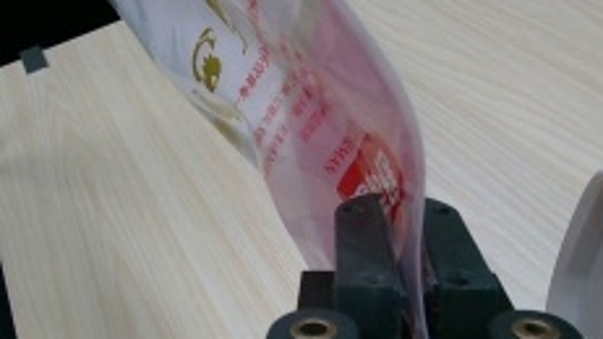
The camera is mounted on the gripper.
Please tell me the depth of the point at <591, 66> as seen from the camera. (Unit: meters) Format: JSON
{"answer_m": 0.419}

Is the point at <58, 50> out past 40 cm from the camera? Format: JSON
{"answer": true}

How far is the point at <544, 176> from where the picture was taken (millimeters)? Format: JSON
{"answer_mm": 350}

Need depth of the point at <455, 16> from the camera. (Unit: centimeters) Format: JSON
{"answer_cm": 49.9}

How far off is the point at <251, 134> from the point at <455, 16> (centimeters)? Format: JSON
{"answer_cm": 39.3}

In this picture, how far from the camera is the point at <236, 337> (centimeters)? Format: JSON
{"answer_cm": 31.0}

